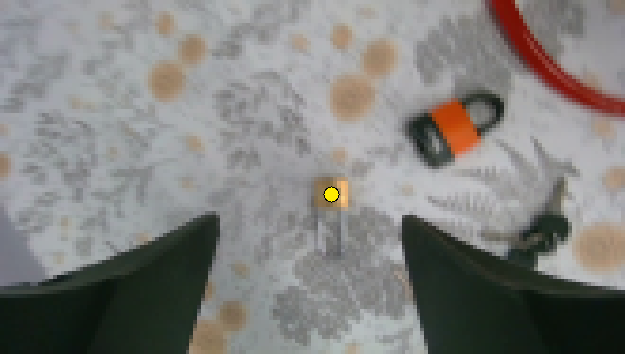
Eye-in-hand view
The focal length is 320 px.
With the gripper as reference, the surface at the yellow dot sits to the right.
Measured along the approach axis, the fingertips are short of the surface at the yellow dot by 88 mm.
